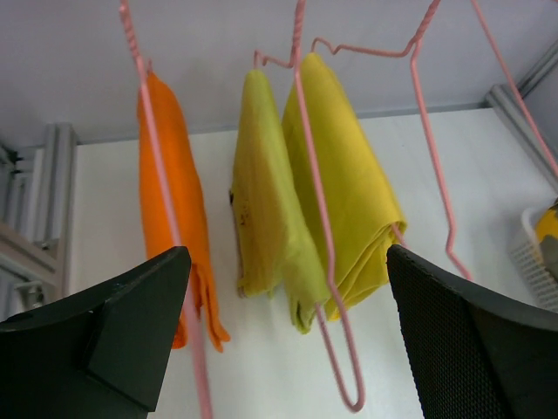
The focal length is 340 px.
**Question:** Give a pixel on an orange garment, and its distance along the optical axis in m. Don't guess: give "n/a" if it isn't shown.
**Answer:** (177, 192), 0.308m

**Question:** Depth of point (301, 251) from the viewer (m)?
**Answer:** About 0.278m.

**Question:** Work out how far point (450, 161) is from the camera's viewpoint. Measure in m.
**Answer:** About 0.769m.

